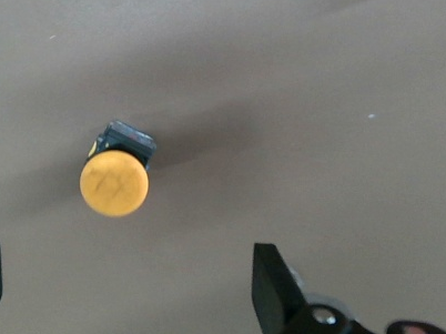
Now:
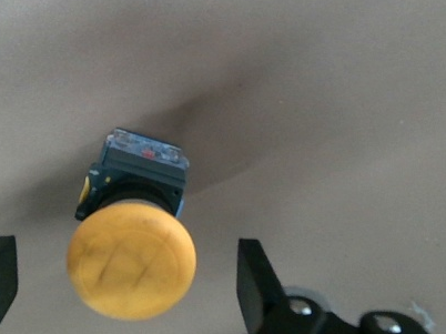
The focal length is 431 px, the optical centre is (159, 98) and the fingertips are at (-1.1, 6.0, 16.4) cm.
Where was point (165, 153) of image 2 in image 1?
[143, 139]
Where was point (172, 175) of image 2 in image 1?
[145, 150]
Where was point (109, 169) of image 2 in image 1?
[108, 139]
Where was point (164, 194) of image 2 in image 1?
[138, 158]
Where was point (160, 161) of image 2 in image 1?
[139, 142]
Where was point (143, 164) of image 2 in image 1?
[129, 141]
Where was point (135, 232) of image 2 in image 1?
[118, 166]
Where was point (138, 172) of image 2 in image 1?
[125, 144]
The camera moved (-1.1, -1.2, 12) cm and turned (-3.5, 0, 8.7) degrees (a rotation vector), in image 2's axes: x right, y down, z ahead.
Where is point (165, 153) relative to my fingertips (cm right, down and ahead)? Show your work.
Same point in image 1: (143, 139)
Lens distortion: small
Corrected for the turn = (143, 139) rotated by (3.5, 0, -8.7) degrees = (147, 115)
Parallax in y = 115 − 153 = -38 px
Pixels from centre = 115 − 98 = 17 px
Depth = (focal length × move down − pixels from centre × move ahead) / parallax = (431 × (-1.2) − 17 × 12) / (-38) = (-517.2 − 204) / (-38) = -721.2 / (-38) = 19.0 cm
Right of the camera = (x − centre x) × depth / focal length = (165 − 159) × 19.0 / 431 = 0.3 cm
Down from the camera = (y − centre y) × depth / focal length = (153 − 98) × 19.0 / 431 = 2.4 cm
Offset = (right, down, depth) − fingertips = (0.3, 2.4, 19.0) − (-1.1, 6.0, 16.4) = (1.4, -3.6, 2.6) cm
Between the fingers? no
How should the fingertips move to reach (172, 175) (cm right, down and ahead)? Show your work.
Same point in image 1: (145, 150)
Lens distortion: small
Corrected for the turn = (145, 150) rotated by (3.5, 0, -8.7) degrees = (151, 125)
Parallax in y = 125 − 175 = -50 px
Pixels from centre = 125 − 98 = 27 px
Depth = (focal length × move down − pixels from centre × move ahead) / parallax = (431 × (-1.2) − 27 × 12) / (-50) = (-517.2 − 324) / (-50) = -841.2 / (-50) = 16.8 cm
Right of the camera = (x − centre x) × depth / focal length = (172 − 159) × 16.8 / 431 = 0.5 cm
Down from the camera = (y − centre y) × depth / focal length = (175 − 98) × 16.8 / 431 = 3.0 cm
Offset = (right, down, depth) − fingertips = (0.5, 3.0, 16.8) − (-1.1, 6.0, 16.4) = (1.6, -3.0, 0.4) cm
Between the fingers? no
